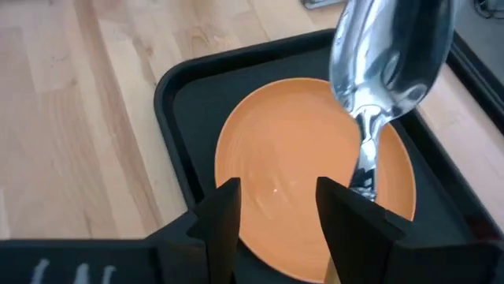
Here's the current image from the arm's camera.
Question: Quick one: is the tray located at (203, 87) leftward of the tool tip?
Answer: Yes.

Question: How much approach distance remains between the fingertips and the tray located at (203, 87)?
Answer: About 26.0 centimeters.

